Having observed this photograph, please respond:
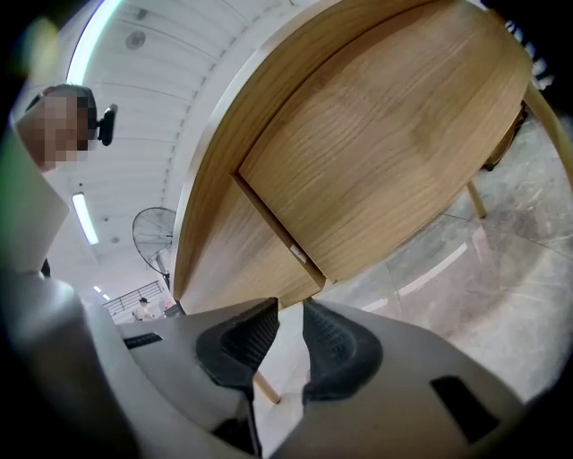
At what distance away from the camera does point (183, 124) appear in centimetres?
158.3

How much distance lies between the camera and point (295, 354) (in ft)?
1.996

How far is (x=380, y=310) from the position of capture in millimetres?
449

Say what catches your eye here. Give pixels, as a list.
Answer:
- drawer box (385, 153)
